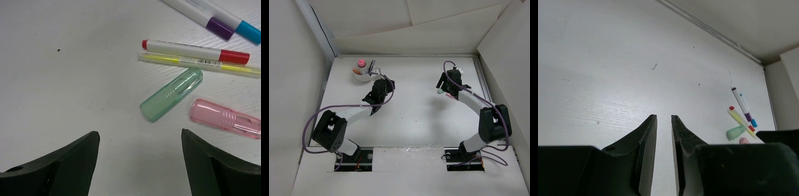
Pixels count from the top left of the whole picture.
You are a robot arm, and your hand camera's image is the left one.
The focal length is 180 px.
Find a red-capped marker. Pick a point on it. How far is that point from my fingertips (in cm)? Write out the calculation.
Where the fingertips would meet: pixel (140, 134), depth ≈ 14.9 cm
Red-capped marker: pixel (195, 50), depth ≈ 20.8 cm
Forward = object depth − fingertip depth = 20.8 − 14.9 = 5.9 cm
Right of the fingertips ≈ 6.3 cm
Down from the fingertips ≈ -8.9 cm
Total distance = √(forward² + right² + down²) = √(5.9² + 6.3² + (-8.9)²) = 12.4 cm
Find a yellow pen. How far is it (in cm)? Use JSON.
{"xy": [204, 64], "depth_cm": 21.1}
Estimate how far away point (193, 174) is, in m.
0.11
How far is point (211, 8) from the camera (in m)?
0.20
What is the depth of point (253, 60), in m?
0.20
